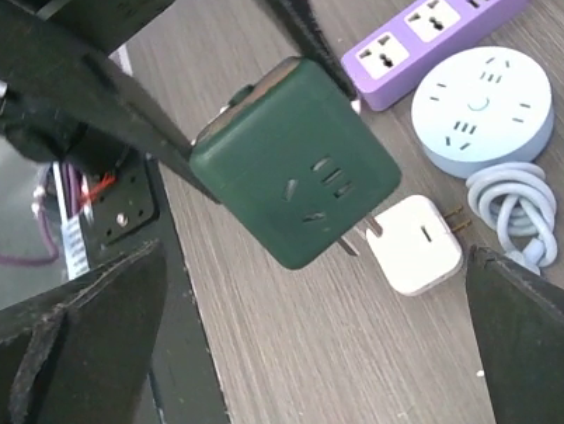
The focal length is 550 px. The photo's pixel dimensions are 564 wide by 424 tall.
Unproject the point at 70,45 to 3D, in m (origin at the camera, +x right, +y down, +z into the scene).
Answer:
(-0.066, -0.052, 0.175)

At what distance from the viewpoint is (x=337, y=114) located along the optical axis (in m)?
0.18

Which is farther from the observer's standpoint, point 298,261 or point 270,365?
point 270,365

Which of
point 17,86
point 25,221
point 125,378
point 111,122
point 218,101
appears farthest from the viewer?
point 25,221

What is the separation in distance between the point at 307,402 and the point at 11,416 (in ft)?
1.16

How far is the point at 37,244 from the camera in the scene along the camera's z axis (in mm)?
604

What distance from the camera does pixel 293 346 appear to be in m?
0.43

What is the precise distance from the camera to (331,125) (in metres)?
0.18

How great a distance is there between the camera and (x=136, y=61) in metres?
0.62

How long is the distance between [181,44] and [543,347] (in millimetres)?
569

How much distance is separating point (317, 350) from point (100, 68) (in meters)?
0.29

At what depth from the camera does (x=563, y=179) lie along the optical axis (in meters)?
0.37

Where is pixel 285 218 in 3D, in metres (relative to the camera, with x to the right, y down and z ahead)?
(0.001, 0.002, 0.193)

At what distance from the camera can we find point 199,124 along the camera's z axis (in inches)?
21.58

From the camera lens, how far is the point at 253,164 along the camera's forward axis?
187 mm

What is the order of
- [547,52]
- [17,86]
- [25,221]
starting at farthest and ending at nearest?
[25,221], [547,52], [17,86]

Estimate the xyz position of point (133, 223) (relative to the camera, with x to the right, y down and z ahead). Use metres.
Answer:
(-0.141, 0.011, 0.540)

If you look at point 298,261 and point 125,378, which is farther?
point 298,261

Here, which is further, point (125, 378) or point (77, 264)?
point (77, 264)

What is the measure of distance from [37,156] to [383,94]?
30.6 centimetres

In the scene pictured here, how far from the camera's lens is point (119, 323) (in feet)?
0.40

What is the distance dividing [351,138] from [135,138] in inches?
2.94

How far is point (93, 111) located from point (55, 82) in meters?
0.01
